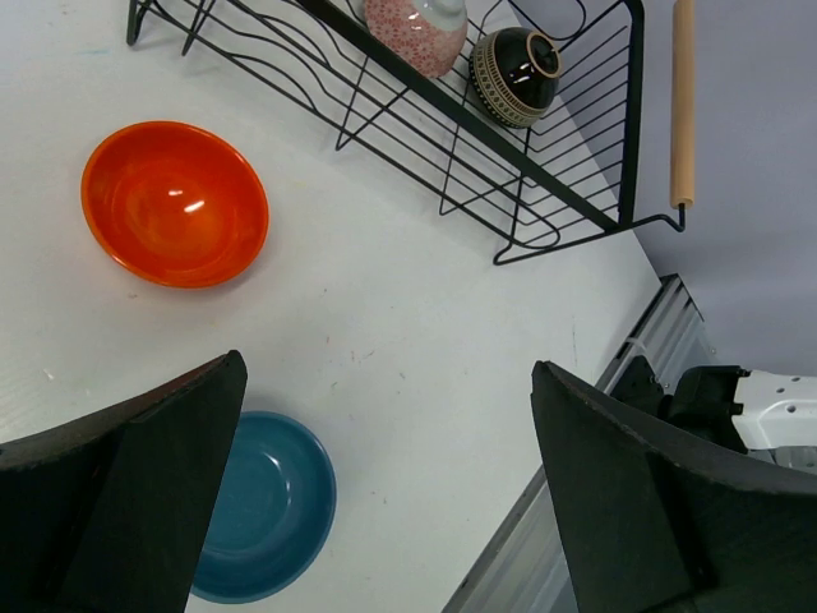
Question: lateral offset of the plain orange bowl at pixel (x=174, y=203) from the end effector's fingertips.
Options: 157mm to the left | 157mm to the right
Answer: 157mm to the left

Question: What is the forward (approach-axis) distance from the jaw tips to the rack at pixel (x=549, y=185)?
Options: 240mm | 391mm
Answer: 240mm

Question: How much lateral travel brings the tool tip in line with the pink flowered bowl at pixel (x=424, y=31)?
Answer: 17mm to the right.

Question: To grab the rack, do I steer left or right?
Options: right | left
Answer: right

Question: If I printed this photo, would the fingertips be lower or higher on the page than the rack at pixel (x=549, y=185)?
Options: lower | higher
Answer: lower

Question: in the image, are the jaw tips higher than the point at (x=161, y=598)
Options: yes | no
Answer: yes

